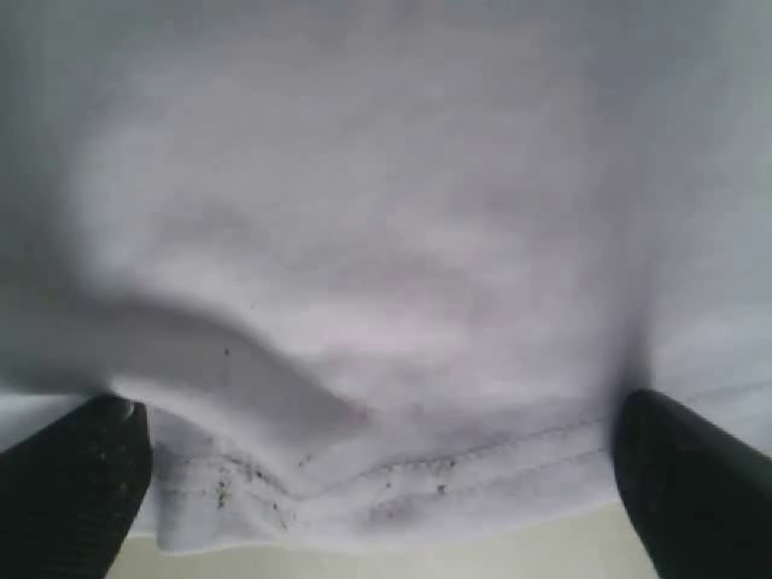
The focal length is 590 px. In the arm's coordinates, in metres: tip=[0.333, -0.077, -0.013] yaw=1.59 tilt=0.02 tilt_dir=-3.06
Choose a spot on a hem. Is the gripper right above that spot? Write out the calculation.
Hem: at (421, 484)
Going straight down, the gripper lands at: (381, 413)
Error right in the picture ≈ 0.009 m
Error up in the picture ≈ -0.015 m
Picture right, in the arm's axes = (cos(yaw), sin(yaw)) = (cos(1.59), sin(1.59)) = (-0.019, 1.000)
Picture up, in the arm's axes = (-sin(yaw), cos(yaw)) = (-1.000, -0.019)
Move = error right · picture right + error up · picture up = 0.009 · (-0.019, 1.000) + (-0.015) · (-1.000, -0.019) = (0.015, 0.009) m
New position = tip + move = (0.333, -0.077) + (0.015, 0.009) = (0.348, -0.068) m
Length of the move = √(0.015² + 0.009²) = 0.017 m
Lined up (within 0.02 m)? 0.017 < 0.02, so yes
